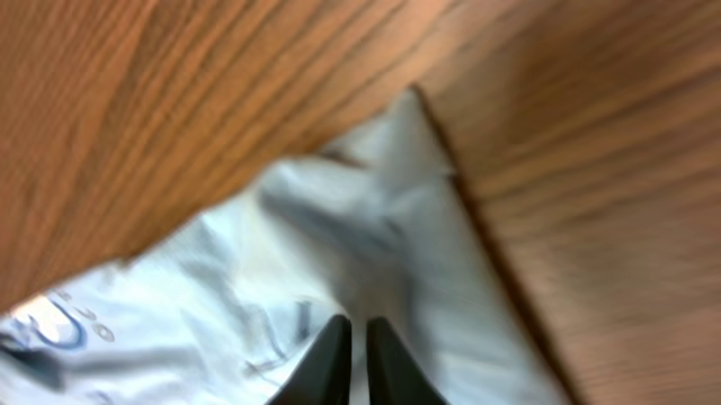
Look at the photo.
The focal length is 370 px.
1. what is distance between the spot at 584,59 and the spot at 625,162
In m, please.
Approximately 0.034 metres.
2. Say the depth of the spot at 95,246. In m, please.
Approximately 0.226 metres.
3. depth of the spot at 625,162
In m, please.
Approximately 0.110 metres.
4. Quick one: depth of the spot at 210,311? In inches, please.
Approximately 8.0 inches.
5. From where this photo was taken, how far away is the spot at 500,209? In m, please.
Approximately 0.129 metres.
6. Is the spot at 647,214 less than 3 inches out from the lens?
No.
